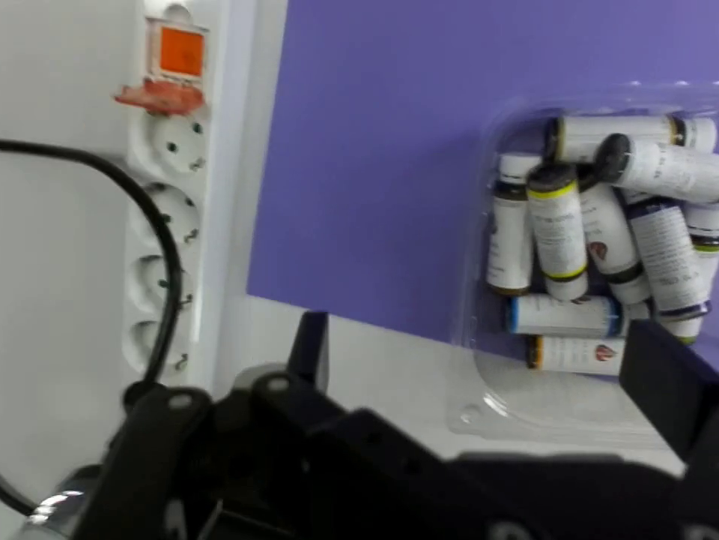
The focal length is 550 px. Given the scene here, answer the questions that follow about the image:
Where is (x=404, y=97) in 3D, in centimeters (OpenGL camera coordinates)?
(2.4, 9.4, -29.8)

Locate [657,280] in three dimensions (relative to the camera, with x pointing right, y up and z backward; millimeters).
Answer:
(154, -5, -280)

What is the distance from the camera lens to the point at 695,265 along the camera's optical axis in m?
0.275

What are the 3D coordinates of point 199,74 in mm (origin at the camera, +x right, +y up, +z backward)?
(-80, 97, -277)

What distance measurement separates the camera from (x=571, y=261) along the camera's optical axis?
0.282m

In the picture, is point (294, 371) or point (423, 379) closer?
point (294, 371)

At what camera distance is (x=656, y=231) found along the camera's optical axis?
0.886ft

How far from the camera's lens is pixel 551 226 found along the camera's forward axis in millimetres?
270

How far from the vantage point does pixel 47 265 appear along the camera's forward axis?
367 millimetres

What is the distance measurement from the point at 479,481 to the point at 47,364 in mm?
396

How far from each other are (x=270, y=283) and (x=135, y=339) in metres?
0.087

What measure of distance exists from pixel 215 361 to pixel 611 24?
1.005 ft

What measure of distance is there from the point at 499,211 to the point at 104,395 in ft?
1.000

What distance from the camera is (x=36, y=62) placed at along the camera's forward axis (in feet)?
1.054

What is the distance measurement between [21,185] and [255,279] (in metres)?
0.156

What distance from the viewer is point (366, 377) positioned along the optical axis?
0.365 meters

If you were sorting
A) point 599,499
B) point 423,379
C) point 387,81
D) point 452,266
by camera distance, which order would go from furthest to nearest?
point 423,379 > point 452,266 > point 387,81 > point 599,499

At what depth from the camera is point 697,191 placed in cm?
25.5

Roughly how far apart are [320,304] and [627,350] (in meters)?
0.218

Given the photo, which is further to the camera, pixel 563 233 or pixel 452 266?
pixel 452 266

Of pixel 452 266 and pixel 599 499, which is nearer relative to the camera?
pixel 599 499

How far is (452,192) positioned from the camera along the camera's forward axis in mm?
312

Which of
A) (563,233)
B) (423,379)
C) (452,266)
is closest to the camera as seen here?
(563,233)
